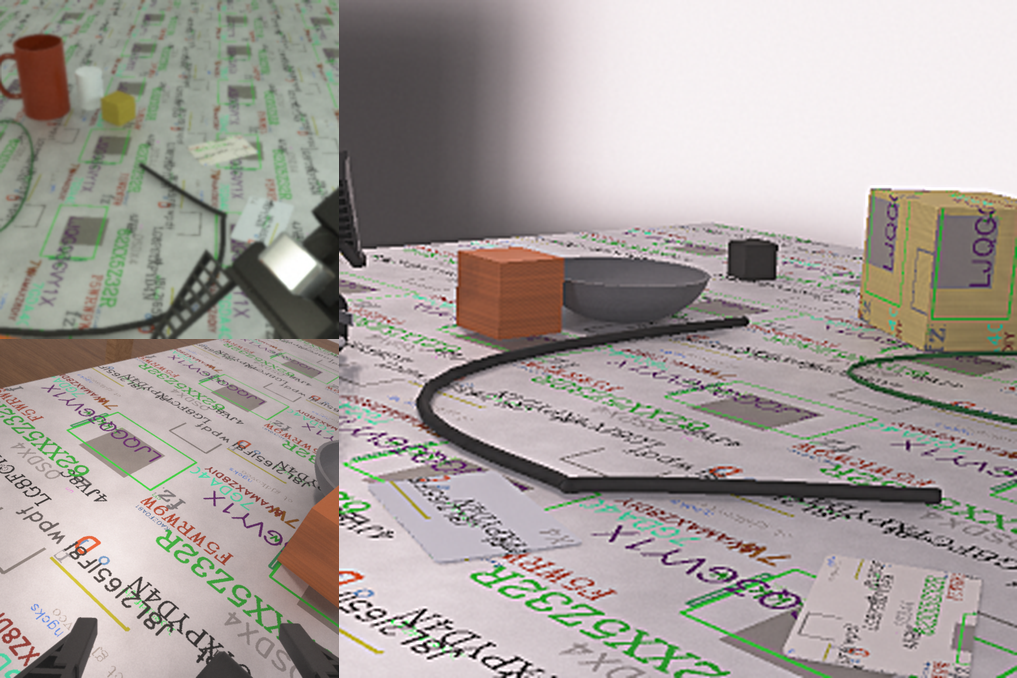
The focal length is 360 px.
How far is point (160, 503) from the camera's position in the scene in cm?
24.4

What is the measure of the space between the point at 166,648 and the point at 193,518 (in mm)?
94

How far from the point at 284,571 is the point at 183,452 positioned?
127 mm

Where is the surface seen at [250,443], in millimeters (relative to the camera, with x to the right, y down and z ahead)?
(74, -60, 333)

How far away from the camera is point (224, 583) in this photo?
0.21m

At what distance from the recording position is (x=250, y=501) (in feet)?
0.88

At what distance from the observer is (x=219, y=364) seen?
1.541 ft

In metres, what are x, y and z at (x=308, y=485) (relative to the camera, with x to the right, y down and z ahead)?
(0.116, -0.019, 0.302)

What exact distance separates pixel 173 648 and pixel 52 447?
170 mm

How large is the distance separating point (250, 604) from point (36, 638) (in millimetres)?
113

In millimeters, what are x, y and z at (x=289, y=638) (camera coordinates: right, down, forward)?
(41, 44, 123)

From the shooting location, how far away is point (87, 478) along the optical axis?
0.25m

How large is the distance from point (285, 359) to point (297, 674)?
0.50 metres

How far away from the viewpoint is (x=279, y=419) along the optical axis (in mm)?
385

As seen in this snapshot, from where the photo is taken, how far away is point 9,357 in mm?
2106

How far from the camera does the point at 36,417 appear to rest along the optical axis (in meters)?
0.29

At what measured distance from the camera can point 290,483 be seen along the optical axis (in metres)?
0.30
